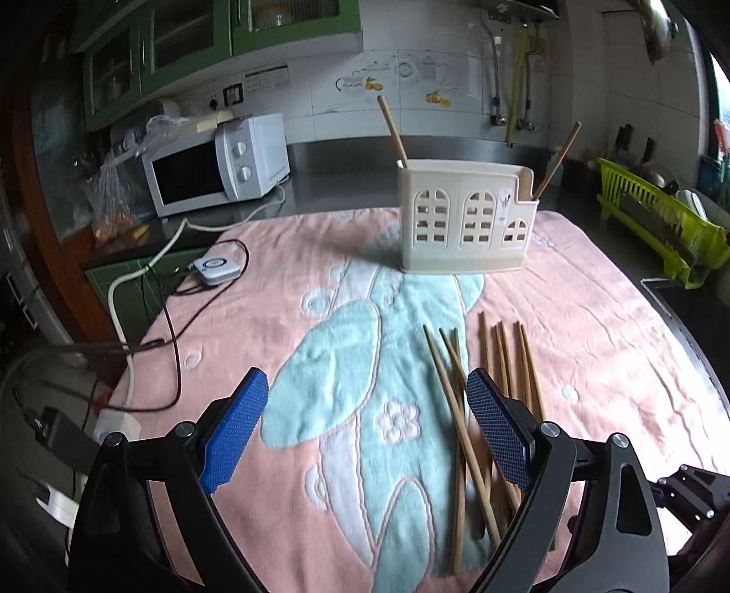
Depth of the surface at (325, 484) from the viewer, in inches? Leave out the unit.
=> 7.0
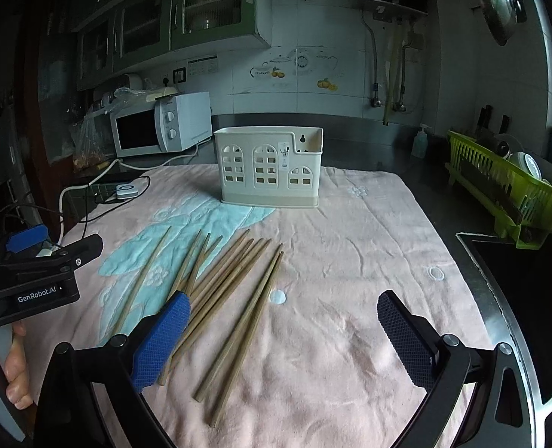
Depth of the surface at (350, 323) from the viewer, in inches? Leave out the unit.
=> 8.8
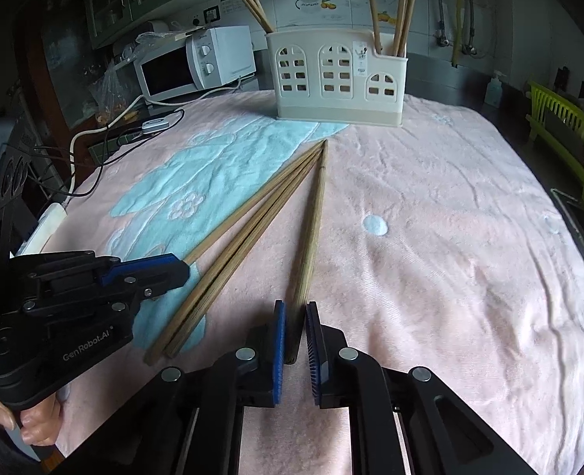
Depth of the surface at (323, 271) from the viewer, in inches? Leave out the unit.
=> 5.9
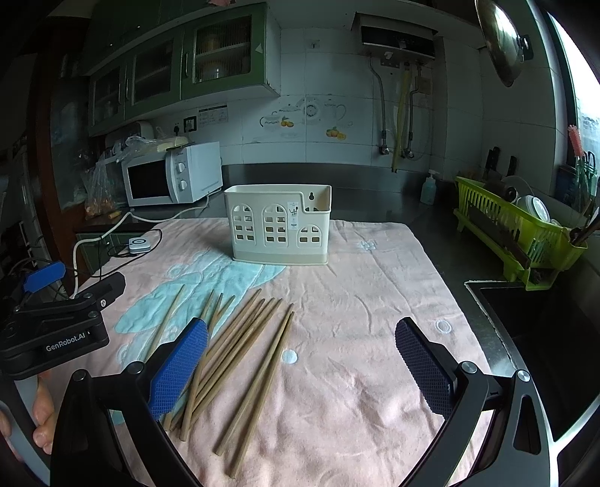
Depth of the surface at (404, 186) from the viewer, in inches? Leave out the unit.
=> 42.7
